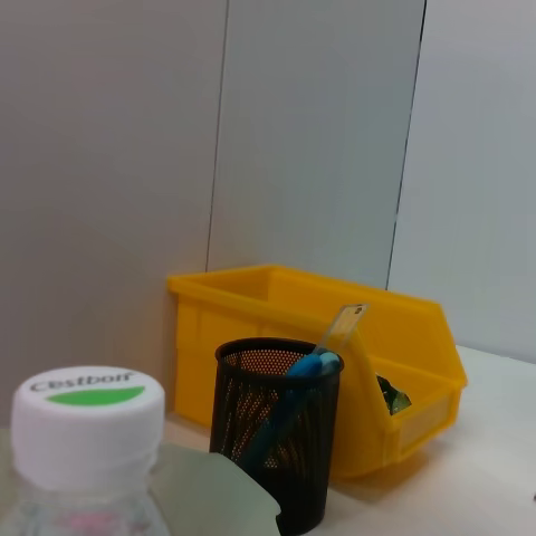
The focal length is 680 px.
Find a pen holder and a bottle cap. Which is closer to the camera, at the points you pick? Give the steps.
Pen holder: pixel (274, 419), depth ≈ 41.0 cm
Bottle cap: pixel (87, 423), depth ≈ 14.2 cm
Comparison: 14.2 < 41.0
Answer: bottle cap
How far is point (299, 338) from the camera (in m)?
0.49
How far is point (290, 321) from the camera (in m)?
0.49
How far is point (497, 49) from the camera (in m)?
0.87
